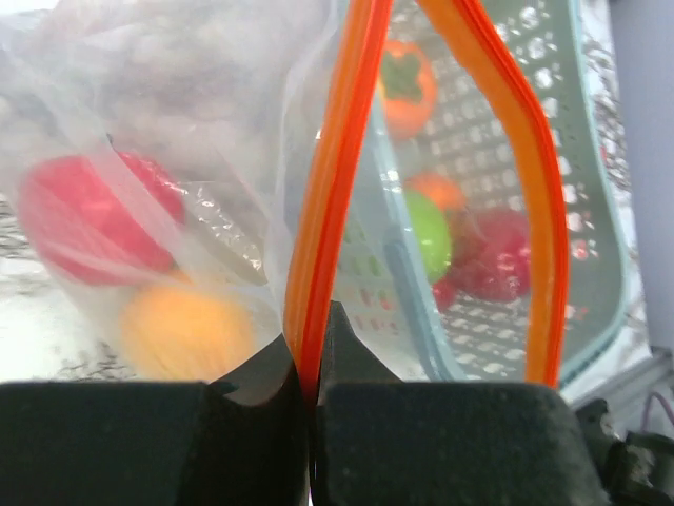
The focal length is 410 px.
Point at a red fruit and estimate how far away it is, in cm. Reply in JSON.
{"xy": [76, 221], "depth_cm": 26.9}
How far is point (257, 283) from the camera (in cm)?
31.2
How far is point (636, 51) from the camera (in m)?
0.636
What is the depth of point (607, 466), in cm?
46.3
